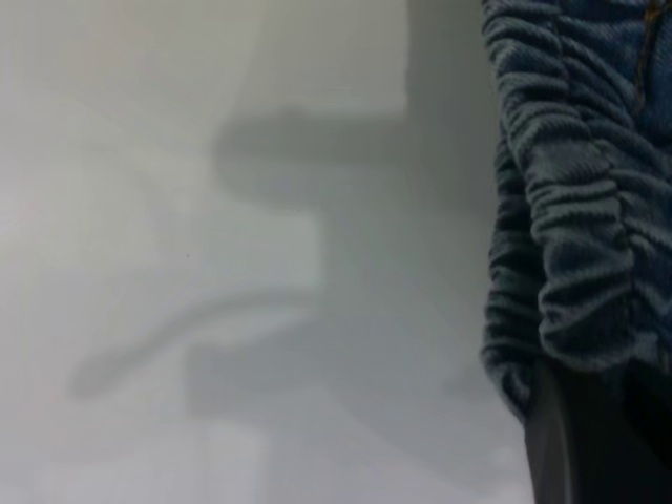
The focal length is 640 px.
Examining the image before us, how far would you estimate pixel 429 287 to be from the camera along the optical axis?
7.71 inches

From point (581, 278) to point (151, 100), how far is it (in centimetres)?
13.5

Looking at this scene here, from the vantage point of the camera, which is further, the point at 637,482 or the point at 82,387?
the point at 82,387

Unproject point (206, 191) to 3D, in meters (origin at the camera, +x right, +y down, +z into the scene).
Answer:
(-0.041, -0.021, 0.194)

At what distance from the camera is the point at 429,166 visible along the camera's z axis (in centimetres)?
19.5

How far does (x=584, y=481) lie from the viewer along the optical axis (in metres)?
0.085

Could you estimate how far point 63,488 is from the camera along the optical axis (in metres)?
0.193

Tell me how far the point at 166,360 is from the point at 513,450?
0.109m

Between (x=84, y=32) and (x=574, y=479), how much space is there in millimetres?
179

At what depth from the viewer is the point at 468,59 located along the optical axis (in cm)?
19.5

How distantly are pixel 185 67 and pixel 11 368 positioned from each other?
0.103 metres

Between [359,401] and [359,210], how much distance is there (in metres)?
0.058

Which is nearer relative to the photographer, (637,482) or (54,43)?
(637,482)

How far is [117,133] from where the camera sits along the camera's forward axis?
193 mm

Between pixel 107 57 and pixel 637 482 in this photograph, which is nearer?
pixel 637 482

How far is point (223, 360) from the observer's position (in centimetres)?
19.5

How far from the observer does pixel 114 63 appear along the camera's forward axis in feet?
0.632

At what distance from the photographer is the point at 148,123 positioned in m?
0.193

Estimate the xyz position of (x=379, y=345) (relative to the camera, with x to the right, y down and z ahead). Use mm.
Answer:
(11, 26, 196)

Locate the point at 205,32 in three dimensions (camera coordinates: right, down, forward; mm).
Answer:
(-41, -68, 193)

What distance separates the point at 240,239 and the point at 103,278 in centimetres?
4.2
